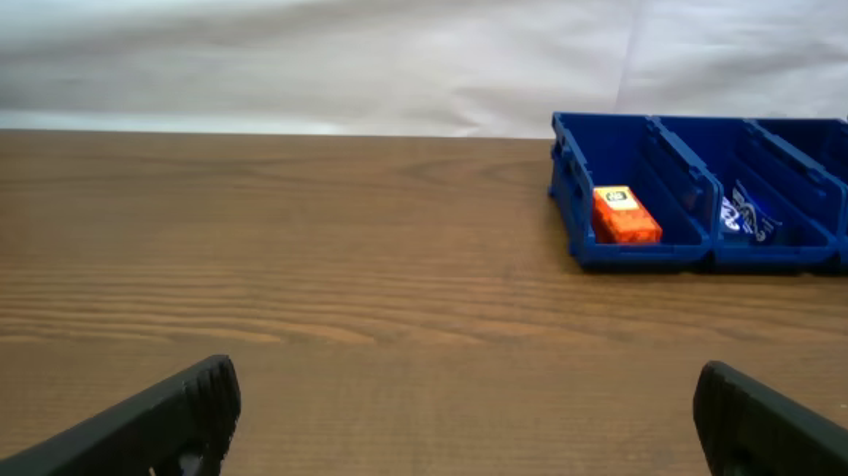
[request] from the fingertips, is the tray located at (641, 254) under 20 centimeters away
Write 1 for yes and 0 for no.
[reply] 0
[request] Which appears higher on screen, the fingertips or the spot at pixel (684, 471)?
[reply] the fingertips
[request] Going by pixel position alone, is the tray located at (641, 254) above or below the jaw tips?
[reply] above
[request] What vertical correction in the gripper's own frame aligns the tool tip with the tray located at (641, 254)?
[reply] down 11.6 centimeters
